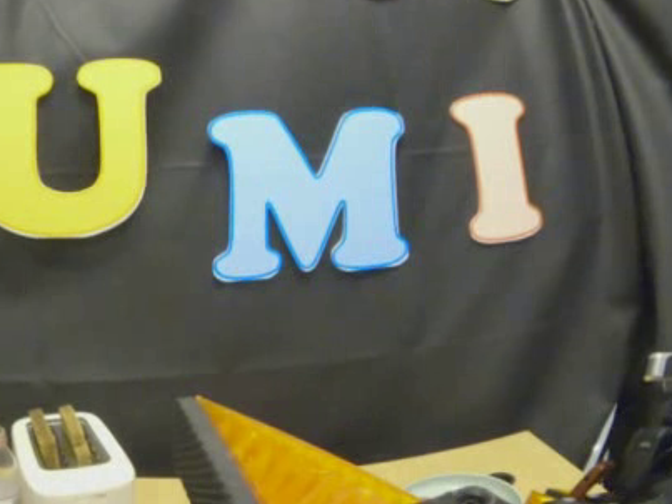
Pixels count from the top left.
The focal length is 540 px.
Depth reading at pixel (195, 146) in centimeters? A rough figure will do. 88
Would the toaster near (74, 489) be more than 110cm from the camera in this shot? no
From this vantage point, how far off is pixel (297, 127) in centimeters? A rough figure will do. 93
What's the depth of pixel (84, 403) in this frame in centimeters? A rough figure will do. 84
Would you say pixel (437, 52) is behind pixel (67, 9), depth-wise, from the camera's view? yes
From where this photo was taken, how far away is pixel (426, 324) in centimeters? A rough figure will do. 105
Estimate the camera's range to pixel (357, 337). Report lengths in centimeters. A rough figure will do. 101
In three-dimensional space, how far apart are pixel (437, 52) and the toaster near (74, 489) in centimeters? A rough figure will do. 104
